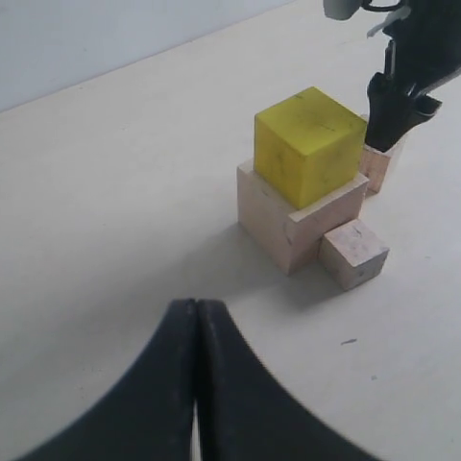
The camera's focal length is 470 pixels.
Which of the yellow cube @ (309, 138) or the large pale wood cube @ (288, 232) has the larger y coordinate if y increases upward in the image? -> the yellow cube
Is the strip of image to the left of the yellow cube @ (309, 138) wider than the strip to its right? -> yes
